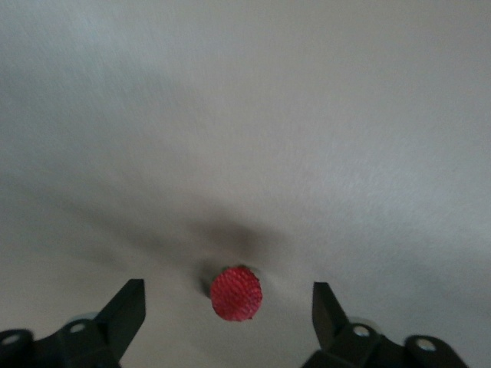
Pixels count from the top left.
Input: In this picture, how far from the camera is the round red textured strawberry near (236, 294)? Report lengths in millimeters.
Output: 162
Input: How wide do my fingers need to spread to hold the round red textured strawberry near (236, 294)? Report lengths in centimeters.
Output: 2.9
